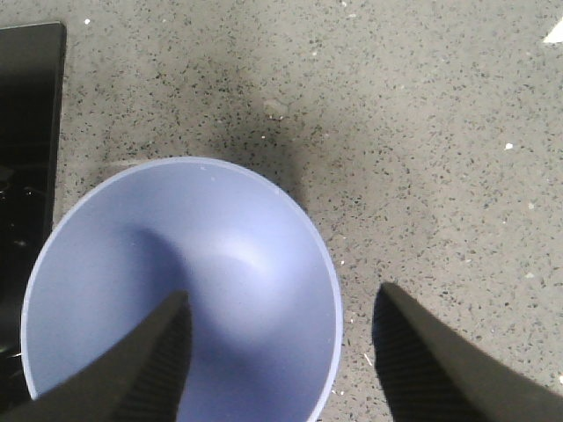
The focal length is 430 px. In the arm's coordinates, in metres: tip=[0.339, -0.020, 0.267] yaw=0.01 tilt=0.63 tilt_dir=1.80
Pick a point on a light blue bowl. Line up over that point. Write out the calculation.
Light blue bowl: pixel (202, 226)
Where the gripper would land: (316, 316)
Error right in the image ≈ -0.069 m
Error up in the image ≈ 0.054 m
Image right, in the arm's axes = (cos(yaw), sin(yaw)) = (cos(0.01), sin(0.01)) = (1.000, 0.010)
Image up, in the arm's axes = (-sin(yaw), cos(yaw)) = (-0.010, 1.000)
Move = error right · image right + error up · image up = -0.069 · (1.000, 0.010) + 0.054 · (-0.010, 1.000) = (-0.070, 0.053) m
New position = tip + move = (0.339, -0.020) + (-0.070, 0.053) = (0.269, 0.033) m
Distance to move = √((-0.070)² + 0.053²) = 0.088 m
Lined up before moving (within 0.02 m)? 0.088 ≥ 0.02, so no
